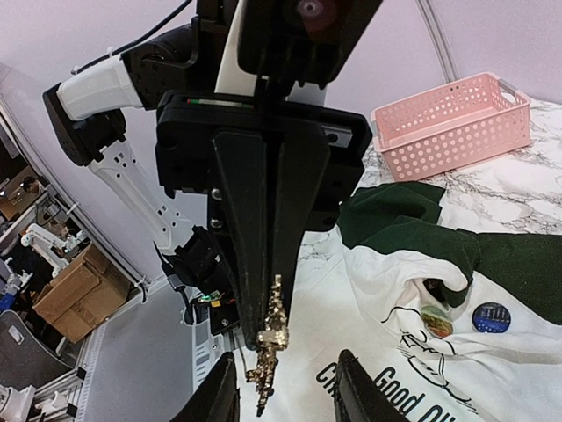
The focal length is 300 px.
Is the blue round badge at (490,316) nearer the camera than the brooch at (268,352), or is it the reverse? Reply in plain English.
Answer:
Closer: the brooch
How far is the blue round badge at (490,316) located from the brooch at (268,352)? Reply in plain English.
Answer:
Somewhere around 28.5 cm.
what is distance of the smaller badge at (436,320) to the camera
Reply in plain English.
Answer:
Maybe 26.3 cm.
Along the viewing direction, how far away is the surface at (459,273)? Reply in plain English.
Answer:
Maybe 25.8 cm.
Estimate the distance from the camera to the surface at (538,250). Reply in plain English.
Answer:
Approximately 26.2 cm.
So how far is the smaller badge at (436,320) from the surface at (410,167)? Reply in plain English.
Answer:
Looks like 29.0 cm.
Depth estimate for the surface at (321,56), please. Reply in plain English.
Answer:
Roughly 8.4 cm from the viewpoint.
